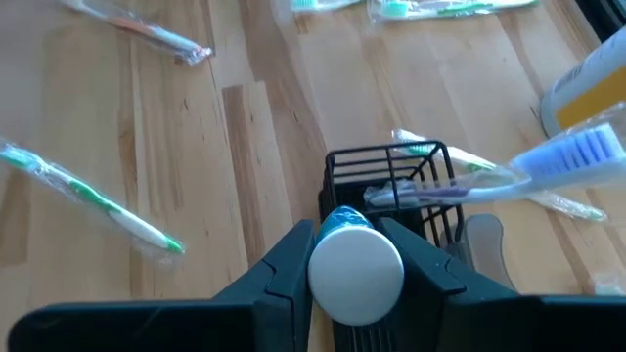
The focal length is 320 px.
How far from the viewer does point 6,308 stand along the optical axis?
0.825 ft

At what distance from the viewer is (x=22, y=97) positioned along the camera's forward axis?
0.312 m

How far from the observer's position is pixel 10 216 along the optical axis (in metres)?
0.274

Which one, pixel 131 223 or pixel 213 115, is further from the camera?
pixel 213 115

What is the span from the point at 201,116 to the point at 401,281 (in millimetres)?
281

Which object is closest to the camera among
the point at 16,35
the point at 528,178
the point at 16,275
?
the point at 528,178

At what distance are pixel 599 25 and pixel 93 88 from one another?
0.539 metres

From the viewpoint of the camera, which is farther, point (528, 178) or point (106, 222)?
point (106, 222)

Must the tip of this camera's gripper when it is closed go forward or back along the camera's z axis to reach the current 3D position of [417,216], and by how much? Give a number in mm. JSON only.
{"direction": "forward", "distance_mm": 158}

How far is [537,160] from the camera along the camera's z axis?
116mm

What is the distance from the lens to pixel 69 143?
0.973 ft

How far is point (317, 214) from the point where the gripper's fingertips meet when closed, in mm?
170

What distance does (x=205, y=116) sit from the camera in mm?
307

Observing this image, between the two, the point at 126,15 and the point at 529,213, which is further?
the point at 126,15

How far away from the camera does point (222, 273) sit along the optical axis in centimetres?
26.2

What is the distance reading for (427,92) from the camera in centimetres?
31.8

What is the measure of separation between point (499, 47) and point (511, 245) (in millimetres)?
210

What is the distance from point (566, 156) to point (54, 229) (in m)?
0.358

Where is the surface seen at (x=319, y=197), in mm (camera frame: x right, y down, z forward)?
(0, 19, 280)

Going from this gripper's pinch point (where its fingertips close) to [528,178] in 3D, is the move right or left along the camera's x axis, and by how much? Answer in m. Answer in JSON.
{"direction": "right", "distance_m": 0.071}

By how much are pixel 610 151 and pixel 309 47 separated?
28.8cm

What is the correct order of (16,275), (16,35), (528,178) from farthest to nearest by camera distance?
1. (16,35)
2. (16,275)
3. (528,178)

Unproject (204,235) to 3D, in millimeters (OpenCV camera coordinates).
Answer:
(-98, 51, 271)

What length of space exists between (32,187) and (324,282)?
33.4 cm

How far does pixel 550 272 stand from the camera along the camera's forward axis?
0.866 feet

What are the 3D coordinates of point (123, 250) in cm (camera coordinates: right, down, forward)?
(-16.6, 6.4, 26.6)

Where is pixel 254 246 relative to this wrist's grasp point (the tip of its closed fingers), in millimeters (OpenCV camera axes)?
(-65, 42, 160)
